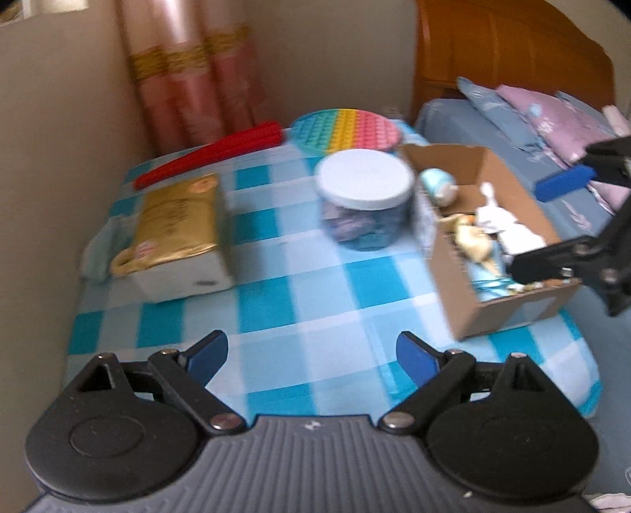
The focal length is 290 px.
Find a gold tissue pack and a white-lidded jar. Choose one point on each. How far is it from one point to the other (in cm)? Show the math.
Gold tissue pack: at (176, 255), depth ~ 24.6 cm
White-lidded jar: at (364, 188), depth ~ 27.6 cm
Difference across the image ~ 18.6 cm
Depth difference = 27.6 - 24.6 = 3.0 cm
Distance = sqrt(difference across the image**2 + depth difference**2) = sqrt(18.6**2 + 3.0**2) = 18.8 cm
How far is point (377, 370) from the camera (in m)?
0.231
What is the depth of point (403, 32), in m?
0.902
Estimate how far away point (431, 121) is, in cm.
98.0
